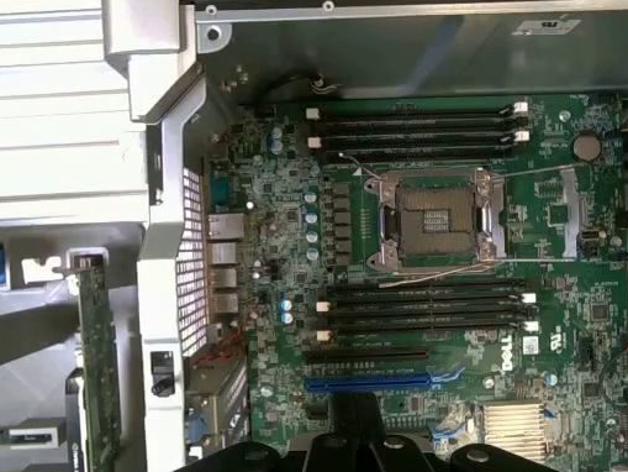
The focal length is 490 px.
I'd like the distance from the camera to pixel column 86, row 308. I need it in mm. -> 302
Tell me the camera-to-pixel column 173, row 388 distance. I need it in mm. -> 207
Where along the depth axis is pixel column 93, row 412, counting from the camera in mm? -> 302
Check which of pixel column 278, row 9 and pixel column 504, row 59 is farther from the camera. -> pixel column 504, row 59
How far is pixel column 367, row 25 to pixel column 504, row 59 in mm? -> 104
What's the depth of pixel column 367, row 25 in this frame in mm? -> 244
